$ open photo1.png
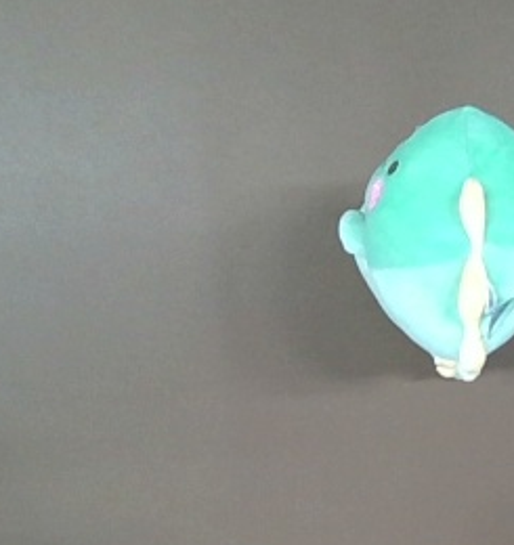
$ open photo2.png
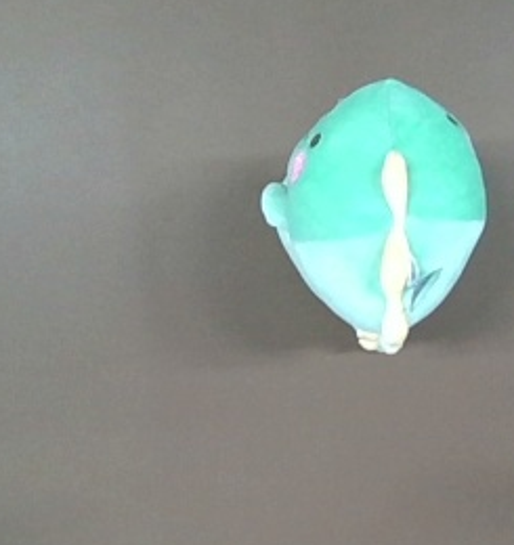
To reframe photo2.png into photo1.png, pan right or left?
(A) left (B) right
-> (A) left
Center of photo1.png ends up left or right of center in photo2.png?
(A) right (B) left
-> (B) left
